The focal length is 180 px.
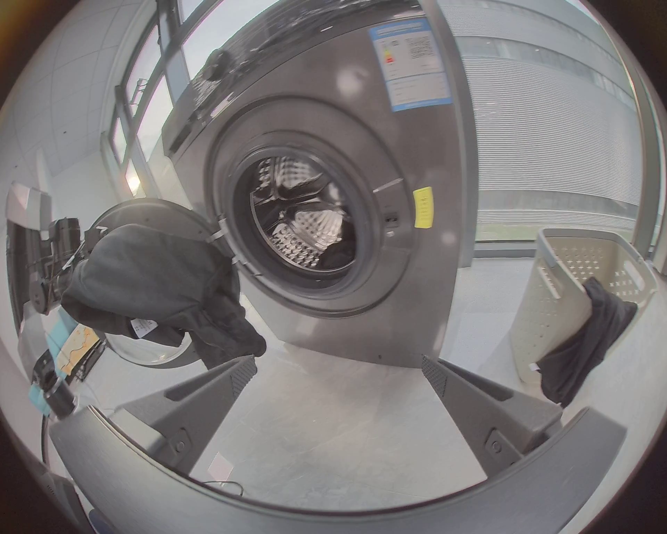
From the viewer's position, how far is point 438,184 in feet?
0.63

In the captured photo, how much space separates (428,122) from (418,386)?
0.59 meters

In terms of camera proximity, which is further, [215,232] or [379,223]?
[215,232]

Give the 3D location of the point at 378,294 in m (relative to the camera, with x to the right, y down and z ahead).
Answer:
(0.088, 0.056, 0.350)

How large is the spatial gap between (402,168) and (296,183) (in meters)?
0.48

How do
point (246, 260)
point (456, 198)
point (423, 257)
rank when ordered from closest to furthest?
point (456, 198) < point (423, 257) < point (246, 260)

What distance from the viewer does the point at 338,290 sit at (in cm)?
37.7

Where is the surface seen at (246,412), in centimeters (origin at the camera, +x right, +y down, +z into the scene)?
(-30.5, 50.6, 48.1)

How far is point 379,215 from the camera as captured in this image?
0.838ft

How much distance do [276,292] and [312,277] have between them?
0.11 meters

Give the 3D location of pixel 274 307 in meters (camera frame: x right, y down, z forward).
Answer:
(-0.178, 0.123, 0.525)

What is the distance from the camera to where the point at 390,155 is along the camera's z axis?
19.5 cm

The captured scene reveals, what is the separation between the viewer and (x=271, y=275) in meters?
0.45

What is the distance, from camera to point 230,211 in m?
0.36

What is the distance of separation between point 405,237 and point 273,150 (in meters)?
0.24

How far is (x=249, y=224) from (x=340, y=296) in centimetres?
28.8

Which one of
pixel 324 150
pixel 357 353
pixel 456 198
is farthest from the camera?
pixel 357 353

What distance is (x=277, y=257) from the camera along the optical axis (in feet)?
1.60

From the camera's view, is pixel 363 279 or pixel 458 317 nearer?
pixel 363 279

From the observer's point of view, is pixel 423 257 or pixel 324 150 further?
pixel 423 257

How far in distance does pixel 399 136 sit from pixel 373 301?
0.29 m

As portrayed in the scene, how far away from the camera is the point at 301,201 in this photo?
0.63 meters

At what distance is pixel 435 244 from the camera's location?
23.9 cm
